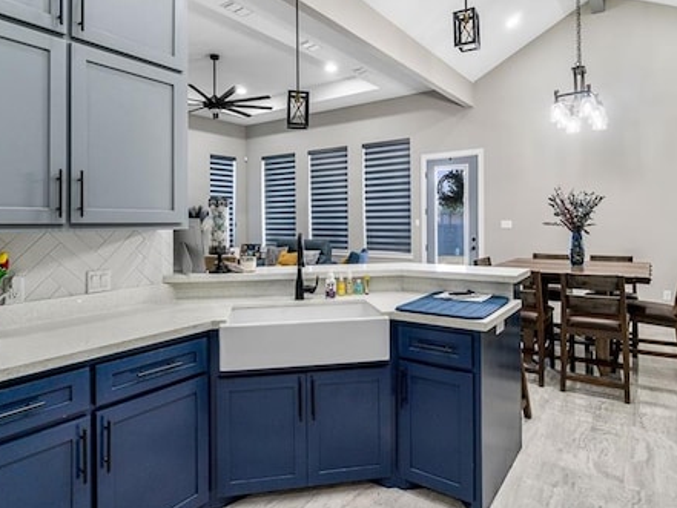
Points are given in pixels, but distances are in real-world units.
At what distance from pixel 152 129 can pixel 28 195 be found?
62 cm

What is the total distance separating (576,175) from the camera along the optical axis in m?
5.75

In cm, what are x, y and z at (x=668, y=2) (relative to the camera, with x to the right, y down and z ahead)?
(371, -283, 506)

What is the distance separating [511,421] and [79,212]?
90.4 inches

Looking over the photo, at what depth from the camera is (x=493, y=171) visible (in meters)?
6.36

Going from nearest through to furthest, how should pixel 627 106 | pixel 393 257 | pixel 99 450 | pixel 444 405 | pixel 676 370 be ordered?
pixel 99 450 → pixel 444 405 → pixel 676 370 → pixel 627 106 → pixel 393 257

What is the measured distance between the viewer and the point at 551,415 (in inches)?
125

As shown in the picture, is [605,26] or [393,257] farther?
[393,257]

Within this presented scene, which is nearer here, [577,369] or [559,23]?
[577,369]

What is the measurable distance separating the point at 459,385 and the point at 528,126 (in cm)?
502

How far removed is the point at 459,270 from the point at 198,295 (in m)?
1.52

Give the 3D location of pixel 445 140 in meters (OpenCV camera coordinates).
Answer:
(1.58, -1.67, 6.72)

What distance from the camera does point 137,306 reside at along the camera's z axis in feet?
8.07

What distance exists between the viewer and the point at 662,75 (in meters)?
5.22

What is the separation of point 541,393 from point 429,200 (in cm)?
387

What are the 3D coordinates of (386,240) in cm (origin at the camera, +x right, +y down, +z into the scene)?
(77, -23, 742)

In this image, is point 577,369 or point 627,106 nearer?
point 577,369

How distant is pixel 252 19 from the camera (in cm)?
445

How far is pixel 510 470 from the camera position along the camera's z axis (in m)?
2.47

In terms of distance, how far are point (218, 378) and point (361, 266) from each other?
1.23 meters

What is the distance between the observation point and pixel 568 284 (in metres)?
3.50

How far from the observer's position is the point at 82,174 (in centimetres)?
189

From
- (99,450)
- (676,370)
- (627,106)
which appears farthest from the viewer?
(627,106)
